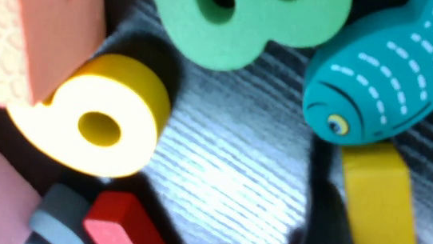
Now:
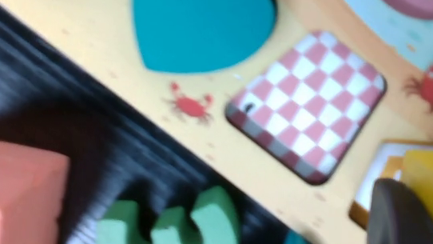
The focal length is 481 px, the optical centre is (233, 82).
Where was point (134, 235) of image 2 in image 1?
out of view
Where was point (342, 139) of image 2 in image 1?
out of view
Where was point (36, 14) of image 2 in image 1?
out of view
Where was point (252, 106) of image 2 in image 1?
out of view
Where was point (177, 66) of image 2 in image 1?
out of view
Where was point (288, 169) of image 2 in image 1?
out of view
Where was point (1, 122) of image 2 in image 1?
out of view
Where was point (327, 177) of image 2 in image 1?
out of view
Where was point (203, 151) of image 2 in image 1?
out of view
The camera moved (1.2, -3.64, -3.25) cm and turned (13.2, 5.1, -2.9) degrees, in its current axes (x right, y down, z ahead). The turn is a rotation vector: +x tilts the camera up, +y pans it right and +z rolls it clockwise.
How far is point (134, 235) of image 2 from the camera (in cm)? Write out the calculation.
Same point in image 1: out of view, so can't triangulate
Depth by eye ≈ 12.6 cm
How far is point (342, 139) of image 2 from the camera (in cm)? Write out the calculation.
Same point in image 1: out of view, so can't triangulate
Depth by eye ≈ 11.7 cm
